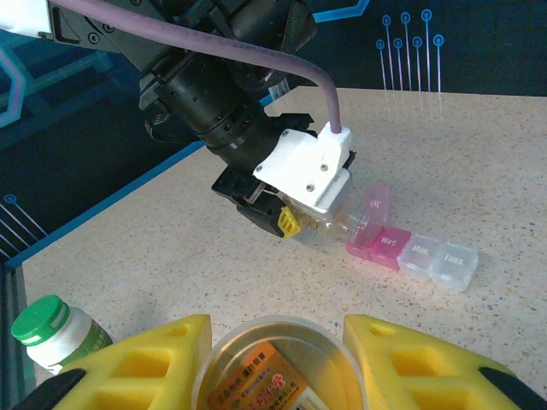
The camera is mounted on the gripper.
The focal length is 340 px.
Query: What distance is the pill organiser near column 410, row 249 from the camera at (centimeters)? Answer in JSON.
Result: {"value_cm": 30.6}
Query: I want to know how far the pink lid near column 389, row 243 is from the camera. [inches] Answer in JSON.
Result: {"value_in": 12.6}
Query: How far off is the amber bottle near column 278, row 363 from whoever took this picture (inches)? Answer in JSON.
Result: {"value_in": 2.9}
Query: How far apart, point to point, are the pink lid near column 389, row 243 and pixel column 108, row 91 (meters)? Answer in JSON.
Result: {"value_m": 0.614}
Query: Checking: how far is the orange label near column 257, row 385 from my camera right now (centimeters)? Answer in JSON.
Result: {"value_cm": 7.2}
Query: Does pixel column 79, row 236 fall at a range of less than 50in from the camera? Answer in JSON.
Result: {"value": true}
